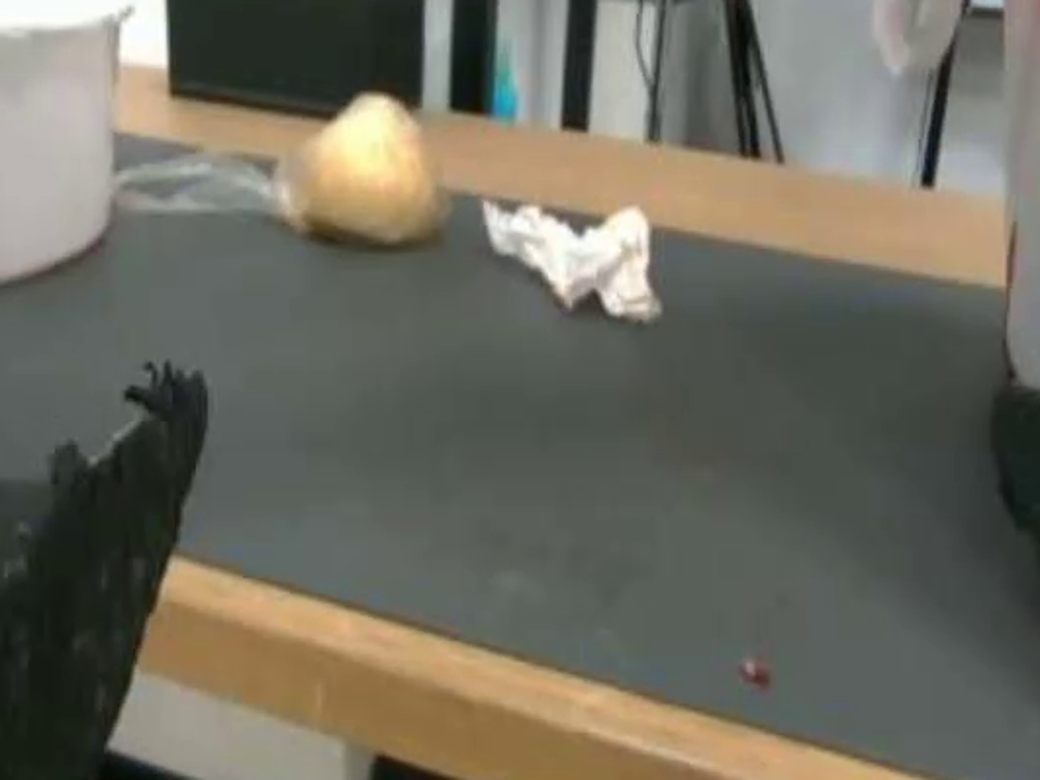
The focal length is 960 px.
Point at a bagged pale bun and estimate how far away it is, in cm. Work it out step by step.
Location: (359, 183)
Opposite edges: (284, 206), (427, 154)
Span in the image = sqrt((427 - 284)**2 + (206 - 154)**2) = 152 px
Real span ~ 8.5 cm
Distance from the camera = focal length * real span / span in the image = 960 * 8.5 / 152 = 53.7 cm
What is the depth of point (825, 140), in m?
2.949
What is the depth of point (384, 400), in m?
0.387
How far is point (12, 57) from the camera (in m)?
0.403
